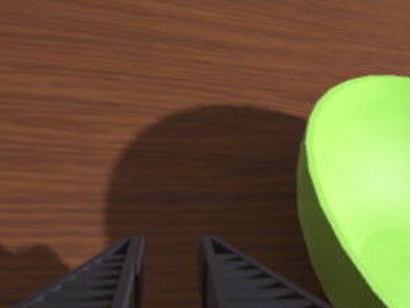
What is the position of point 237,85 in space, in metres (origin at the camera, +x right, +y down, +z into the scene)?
(0.021, -0.043, 0.300)

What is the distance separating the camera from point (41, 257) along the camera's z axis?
17.3 cm

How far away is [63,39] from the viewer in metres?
0.279

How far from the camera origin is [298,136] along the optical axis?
0.920 ft

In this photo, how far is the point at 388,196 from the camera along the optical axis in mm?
251

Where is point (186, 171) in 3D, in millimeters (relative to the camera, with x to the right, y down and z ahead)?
(-9, 9, 231)

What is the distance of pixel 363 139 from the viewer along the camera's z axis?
9.57 inches

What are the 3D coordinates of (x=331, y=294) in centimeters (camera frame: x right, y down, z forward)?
(4.3, 4.8, 15.9)

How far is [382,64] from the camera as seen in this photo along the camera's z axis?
15.27 inches

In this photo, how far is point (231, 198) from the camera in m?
0.227

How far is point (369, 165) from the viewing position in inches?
9.74

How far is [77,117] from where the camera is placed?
0.767 feet
